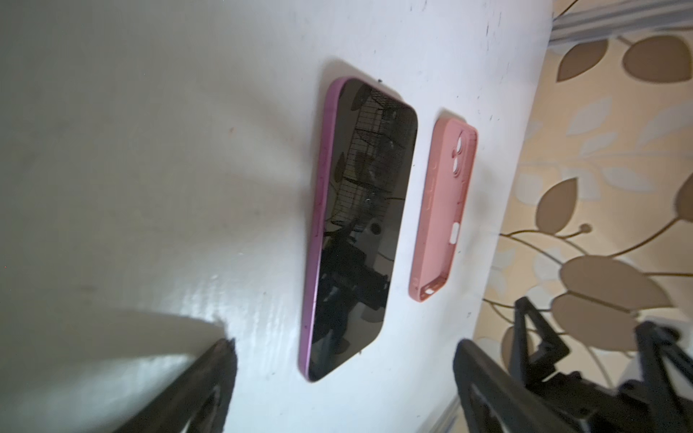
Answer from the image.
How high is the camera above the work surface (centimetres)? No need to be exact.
9 cm
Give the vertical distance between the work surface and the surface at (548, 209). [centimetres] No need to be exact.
6 cm
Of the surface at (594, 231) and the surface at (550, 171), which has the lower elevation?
the surface at (550, 171)
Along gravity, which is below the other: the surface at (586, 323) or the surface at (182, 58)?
the surface at (182, 58)
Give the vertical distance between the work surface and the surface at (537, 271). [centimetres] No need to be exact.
7 cm
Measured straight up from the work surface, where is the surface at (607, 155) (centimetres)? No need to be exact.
12 cm
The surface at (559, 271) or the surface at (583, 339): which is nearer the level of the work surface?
the surface at (559, 271)
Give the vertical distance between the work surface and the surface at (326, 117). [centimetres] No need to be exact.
0 cm
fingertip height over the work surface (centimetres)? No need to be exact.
4 cm
